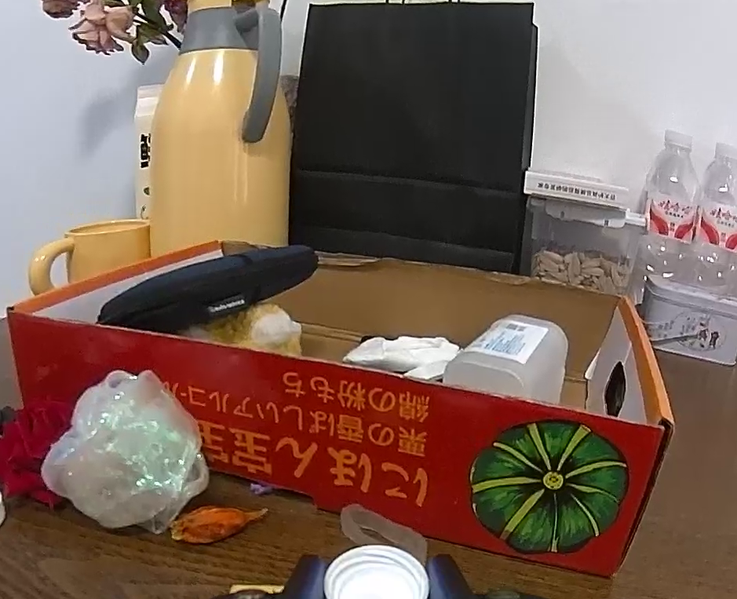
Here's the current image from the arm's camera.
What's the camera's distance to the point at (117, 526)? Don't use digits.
Eight inches.
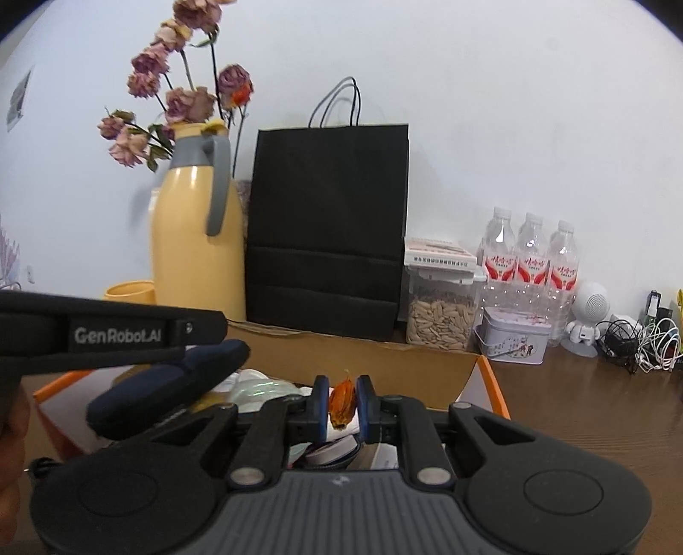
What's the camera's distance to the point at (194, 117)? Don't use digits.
Fifteen inches.
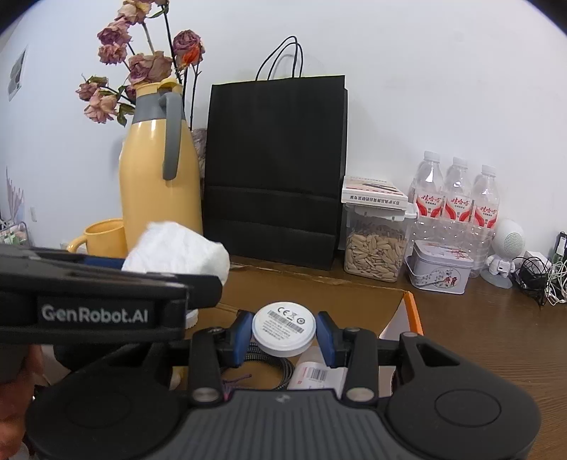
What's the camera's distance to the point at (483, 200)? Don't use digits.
Fifteen inches.
